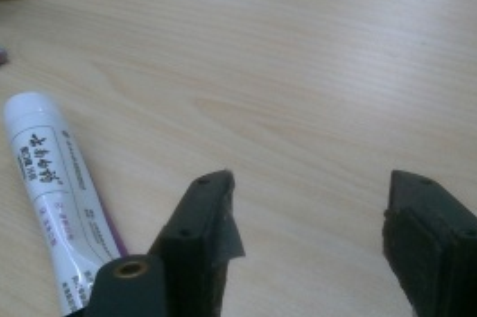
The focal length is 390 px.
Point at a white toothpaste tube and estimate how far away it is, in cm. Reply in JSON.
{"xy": [85, 244], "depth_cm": 15.9}
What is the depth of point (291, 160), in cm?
21.3
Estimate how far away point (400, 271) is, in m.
0.09
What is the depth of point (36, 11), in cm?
31.4
